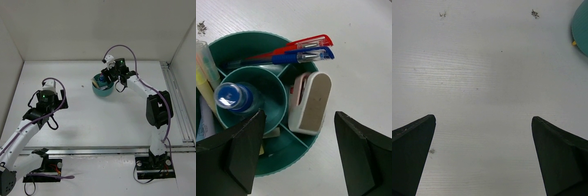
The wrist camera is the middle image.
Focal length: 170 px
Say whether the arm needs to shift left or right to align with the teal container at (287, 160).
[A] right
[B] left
[B]
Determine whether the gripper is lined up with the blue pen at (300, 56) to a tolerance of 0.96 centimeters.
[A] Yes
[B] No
[B]
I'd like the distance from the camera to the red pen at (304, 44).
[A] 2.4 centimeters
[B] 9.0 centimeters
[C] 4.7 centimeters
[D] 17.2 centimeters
[D]
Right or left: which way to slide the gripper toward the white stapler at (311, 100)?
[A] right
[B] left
[A]
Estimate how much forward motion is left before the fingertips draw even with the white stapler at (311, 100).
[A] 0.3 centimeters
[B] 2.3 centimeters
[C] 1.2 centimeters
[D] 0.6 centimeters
[B]
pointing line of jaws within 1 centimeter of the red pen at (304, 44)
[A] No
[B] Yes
[A]
